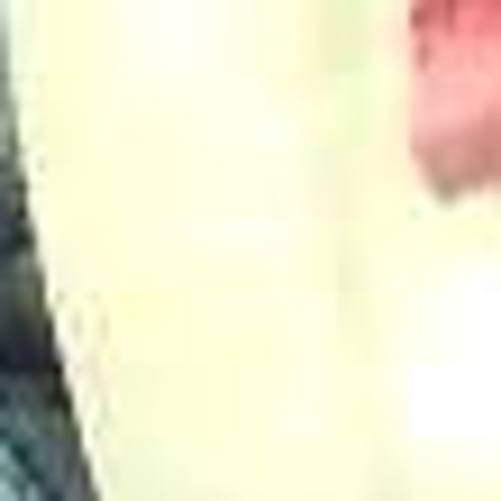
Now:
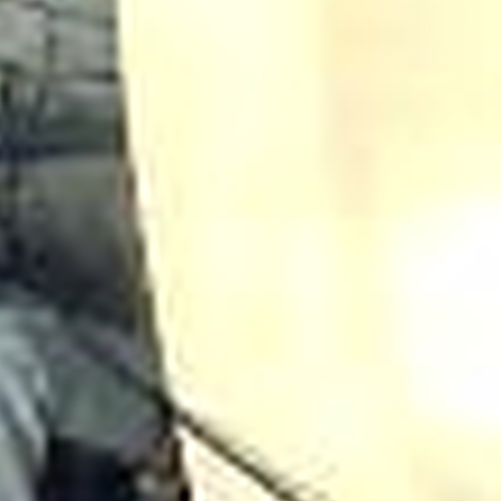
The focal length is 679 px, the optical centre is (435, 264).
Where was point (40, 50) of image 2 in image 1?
hidden
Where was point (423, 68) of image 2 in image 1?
[326, 212]
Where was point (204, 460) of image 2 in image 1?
out of view
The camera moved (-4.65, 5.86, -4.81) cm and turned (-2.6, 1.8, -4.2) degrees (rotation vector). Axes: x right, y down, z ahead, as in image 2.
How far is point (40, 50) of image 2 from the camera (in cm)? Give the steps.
Match in image 1: hidden, so can't triangulate
Depth by eye ≈ 155.3 cm
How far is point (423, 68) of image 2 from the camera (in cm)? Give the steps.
Match in image 1: (326, 212)
Lens distortion: small
With the camera's turn undone = (326, 212) rotated by (2.6, -1.8, 4.2) degrees = (309, 172)
Parallax in x = 309 - 423 = -114 px
Pixels from centre = 309 - 435 = -126 px
Depth = (focal length × move right - pixels from centre × move ahead) / parallax = (679 × (-4.65) - (-126) × (-4.81)) / (-114) = (-3157.35 - 606.06) / (-114) = -3763.41 / (-114) = 33.0 cm
